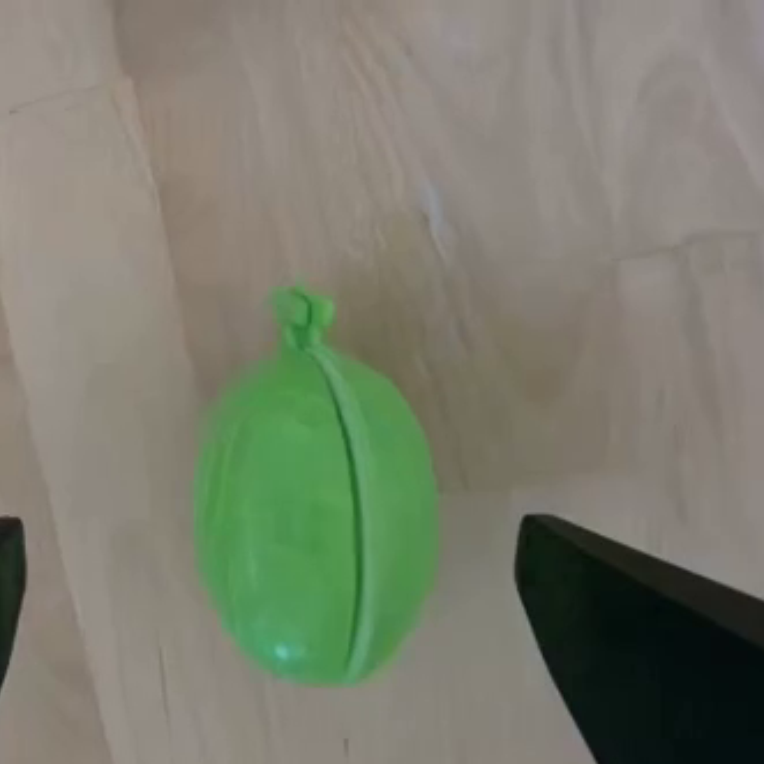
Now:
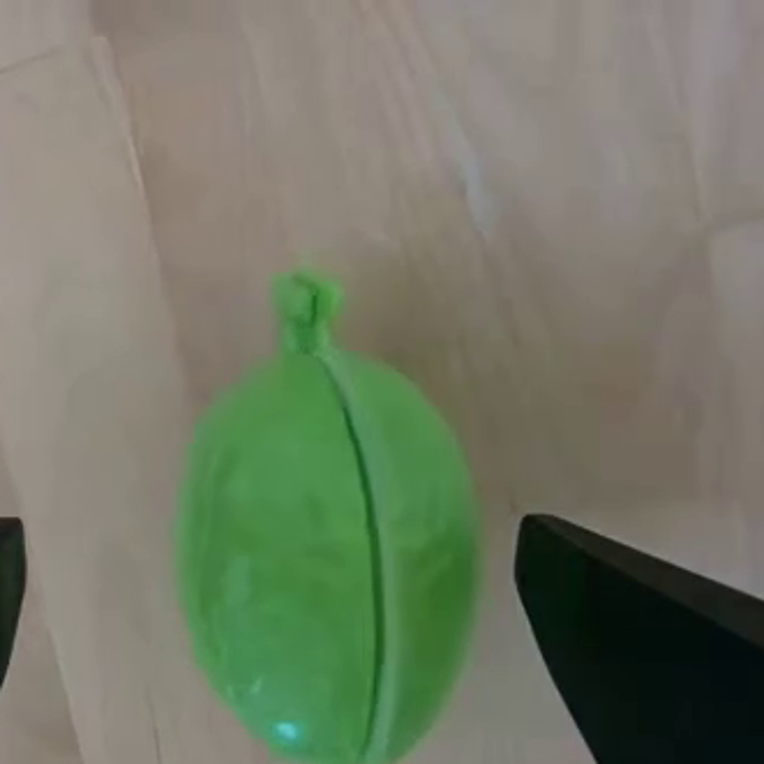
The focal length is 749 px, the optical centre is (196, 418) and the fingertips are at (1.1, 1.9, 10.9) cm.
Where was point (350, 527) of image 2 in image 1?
[339, 497]
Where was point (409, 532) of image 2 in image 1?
[384, 497]
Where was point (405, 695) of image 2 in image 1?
[379, 624]
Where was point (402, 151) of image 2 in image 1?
[377, 184]
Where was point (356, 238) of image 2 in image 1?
[339, 256]
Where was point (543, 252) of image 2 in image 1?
[490, 274]
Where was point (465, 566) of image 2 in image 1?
[429, 522]
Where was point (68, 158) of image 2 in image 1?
[94, 181]
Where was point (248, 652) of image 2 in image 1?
[254, 593]
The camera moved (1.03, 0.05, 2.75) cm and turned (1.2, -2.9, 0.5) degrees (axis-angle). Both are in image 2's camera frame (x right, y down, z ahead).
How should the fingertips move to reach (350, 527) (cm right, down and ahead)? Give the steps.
Same point in image 1: (339, 497)
Lens distortion: small
With the camera's turn undone = (339, 497) rotated by (-1.2, 2.9, -0.5) degrees = (380, 512)
Shift in x = 380 - 350 = 30 px
Pixels from centre = 380 - 196 = 184 px
Depth = (focal length * move right - pixels from centre * move ahead) / shift = (749 * 1.03 - 184 * 2.75) / 30 = (771.47 - 506) / 30 = 265.47 / 30 = 8.8 cm
Right of the camera = (x - centre x) * depth / focal length = (350 - 196) * 8.8 / 749 = 1.8 cm
Down from the camera = (y - centre y) * depth / focal length = (527 - 418) * 8.8 / 749 = 1.3 cm
Offset = (right, down, depth) - fingertips = (1.8, 1.3, 8.8) - (1.1, 1.9, 10.9) = (0.7, -0.6, -2.1) cm
Between the fingers? maybe
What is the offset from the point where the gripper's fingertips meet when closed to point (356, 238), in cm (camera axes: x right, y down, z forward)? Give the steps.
Same point in image 1: (339, 256)
Lens distortion: small
With the camera's turn undone = (339, 256) rotated by (-1.2, 2.9, -0.5) degrees = (377, 269)
Shift in y = 269 - 238 = 31 px
Pixels from centre = 269 - 418 = -149 px
Depth = (focal length * move down - pixels from centre * move ahead) / shift = (749 * 0.05 - (-149) * 2.75) / 31 = (37.45 - (-409.75)) / 31 = 447.2 / 31 = 14.4 cm
Right of the camera = (x - centre x) * depth / focal length = (356 - 196) * 14.4 / 749 = 3.1 cm
Down from the camera = (y - centre y) * depth / focal length = (238 - 418) * 14.4 / 749 = -3.5 cm
Offset = (right, down, depth) - fingertips = (3.1, -3.5, 14.4) - (1.1, 1.9, 10.9) = (2.0, -5.4, 3.5) cm
Between the fingers? no
